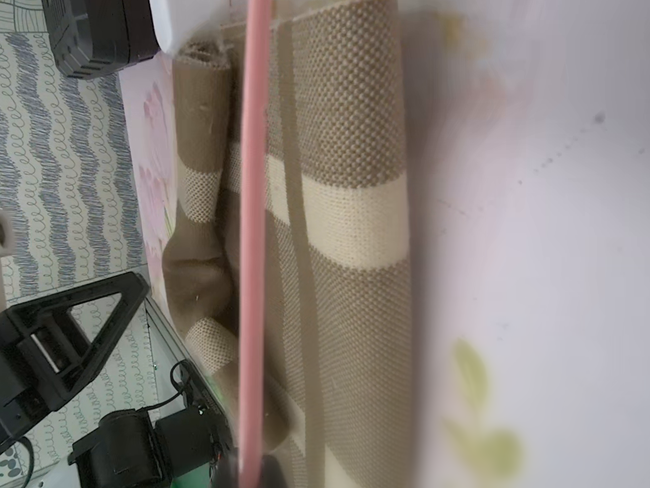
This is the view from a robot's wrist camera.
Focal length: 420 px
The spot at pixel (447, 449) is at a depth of 0.199 m.
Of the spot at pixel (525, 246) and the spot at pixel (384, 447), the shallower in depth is the spot at pixel (525, 246).
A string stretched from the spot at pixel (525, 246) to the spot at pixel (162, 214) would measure 0.440 m.
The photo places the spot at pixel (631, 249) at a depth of 0.131 m.
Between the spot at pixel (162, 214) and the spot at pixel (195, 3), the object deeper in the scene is the spot at pixel (162, 214).
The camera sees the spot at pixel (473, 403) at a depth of 0.182 m.
